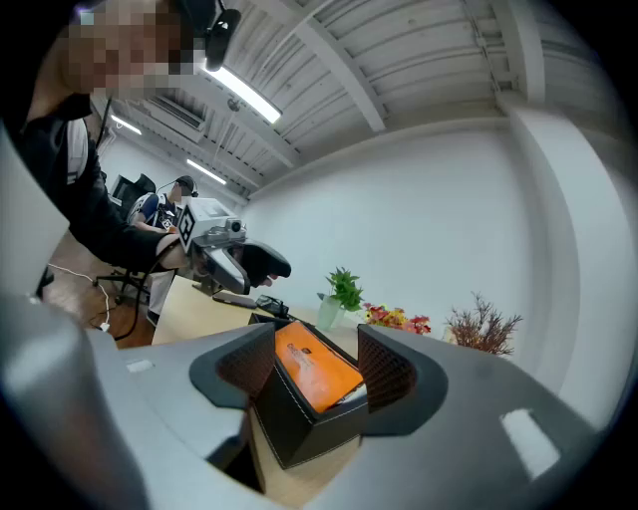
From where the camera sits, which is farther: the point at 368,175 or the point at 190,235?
the point at 368,175

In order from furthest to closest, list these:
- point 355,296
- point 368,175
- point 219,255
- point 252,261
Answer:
point 368,175 → point 355,296 → point 252,261 → point 219,255

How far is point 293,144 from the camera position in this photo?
7.553 feet

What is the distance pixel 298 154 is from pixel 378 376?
120.97 inches

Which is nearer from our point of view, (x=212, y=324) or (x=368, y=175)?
(x=212, y=324)

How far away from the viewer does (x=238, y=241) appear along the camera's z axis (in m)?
0.224

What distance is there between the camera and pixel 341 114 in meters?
1.493

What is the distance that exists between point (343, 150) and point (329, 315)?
1.927m

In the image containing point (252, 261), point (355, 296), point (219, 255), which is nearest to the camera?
point (219, 255)

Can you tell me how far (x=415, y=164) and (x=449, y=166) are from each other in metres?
0.289

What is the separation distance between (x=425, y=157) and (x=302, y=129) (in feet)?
6.076

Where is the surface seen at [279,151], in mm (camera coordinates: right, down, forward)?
(-674, -1712, 2212)

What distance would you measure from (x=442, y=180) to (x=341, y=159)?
4.236 ft

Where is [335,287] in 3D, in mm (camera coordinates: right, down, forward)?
(71, 154, 667)

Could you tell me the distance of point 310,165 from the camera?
217.5 cm

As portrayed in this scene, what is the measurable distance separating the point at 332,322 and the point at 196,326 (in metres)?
0.464

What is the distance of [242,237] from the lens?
237mm

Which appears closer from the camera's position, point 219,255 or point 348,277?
point 219,255

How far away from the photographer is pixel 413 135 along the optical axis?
3.708 feet

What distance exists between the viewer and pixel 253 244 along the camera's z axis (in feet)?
0.759

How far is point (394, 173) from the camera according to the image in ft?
3.886

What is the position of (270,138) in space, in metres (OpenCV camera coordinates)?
(-0.805, -1.885, 2.062)

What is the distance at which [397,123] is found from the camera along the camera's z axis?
1194 mm
